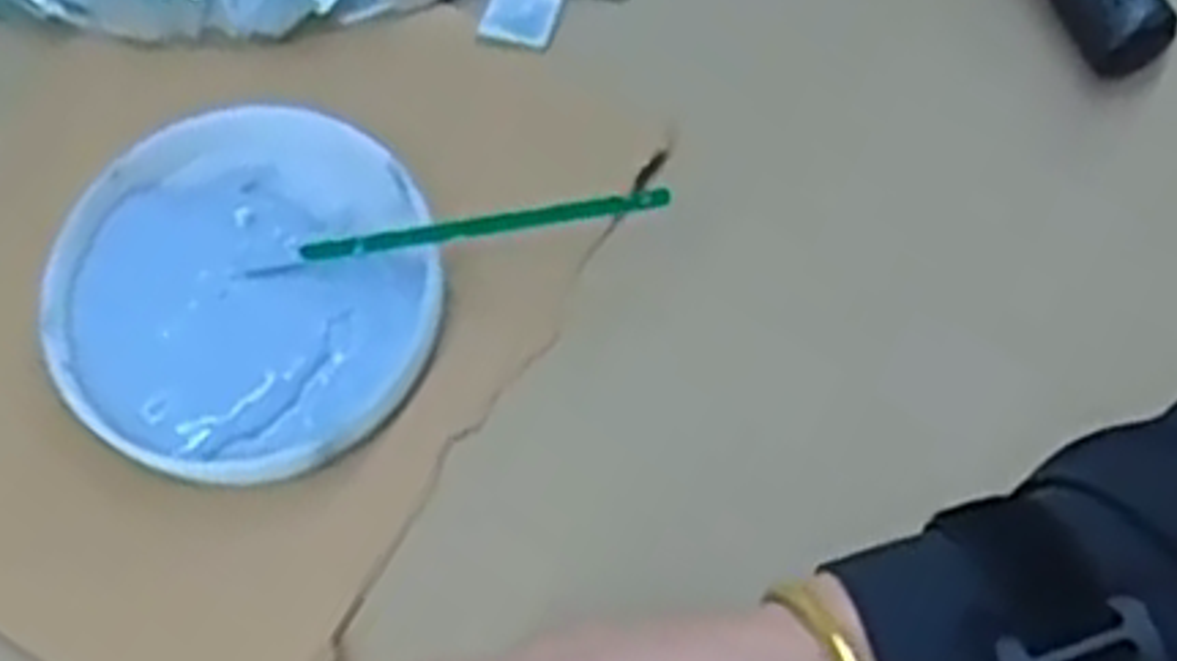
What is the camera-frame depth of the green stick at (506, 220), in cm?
42.8
